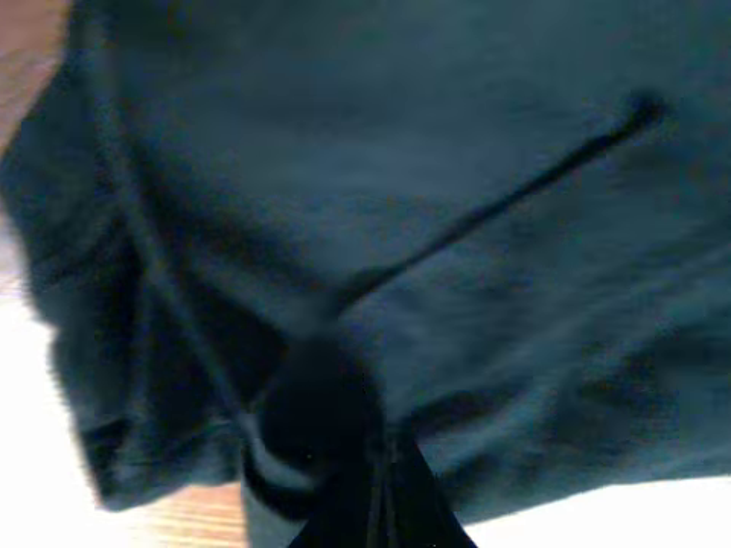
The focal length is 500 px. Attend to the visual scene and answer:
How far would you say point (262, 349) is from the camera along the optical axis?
107mm

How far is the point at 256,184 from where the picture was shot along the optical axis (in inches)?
3.87

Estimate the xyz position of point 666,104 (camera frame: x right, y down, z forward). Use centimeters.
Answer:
(6.0, -3.4, 9.5)

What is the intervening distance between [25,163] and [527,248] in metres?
0.10

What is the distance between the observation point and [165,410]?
0.11m

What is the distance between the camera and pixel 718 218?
0.335ft

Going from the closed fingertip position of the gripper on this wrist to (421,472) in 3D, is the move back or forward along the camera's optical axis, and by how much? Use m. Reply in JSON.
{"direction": "back", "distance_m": 0.023}

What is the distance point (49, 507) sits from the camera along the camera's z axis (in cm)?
12.0

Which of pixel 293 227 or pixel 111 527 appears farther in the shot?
pixel 111 527

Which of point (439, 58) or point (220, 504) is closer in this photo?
point (439, 58)

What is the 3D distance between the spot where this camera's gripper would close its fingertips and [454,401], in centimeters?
2.4

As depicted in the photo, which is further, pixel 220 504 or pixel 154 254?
pixel 220 504

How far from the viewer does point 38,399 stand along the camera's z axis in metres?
0.11

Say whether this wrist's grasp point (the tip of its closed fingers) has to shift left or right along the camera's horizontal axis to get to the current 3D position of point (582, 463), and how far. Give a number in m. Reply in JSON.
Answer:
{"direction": "right", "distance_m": 0.048}

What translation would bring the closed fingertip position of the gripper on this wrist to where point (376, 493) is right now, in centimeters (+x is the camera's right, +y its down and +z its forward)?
(-0.2, -0.3, -2.6)

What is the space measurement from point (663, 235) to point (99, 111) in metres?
0.12

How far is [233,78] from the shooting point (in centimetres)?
9.1

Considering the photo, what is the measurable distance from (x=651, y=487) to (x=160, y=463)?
0.403 feet

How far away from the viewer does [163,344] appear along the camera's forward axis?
4.13 inches

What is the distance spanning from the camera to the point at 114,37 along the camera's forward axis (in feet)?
0.29

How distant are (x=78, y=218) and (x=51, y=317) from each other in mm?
23

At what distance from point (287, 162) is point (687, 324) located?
9.7 centimetres

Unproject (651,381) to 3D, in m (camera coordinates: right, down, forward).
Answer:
(0.067, 0.025, 0.112)

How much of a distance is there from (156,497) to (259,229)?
6.8cm

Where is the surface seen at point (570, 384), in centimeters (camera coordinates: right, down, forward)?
(4.8, 2.6, 11.3)
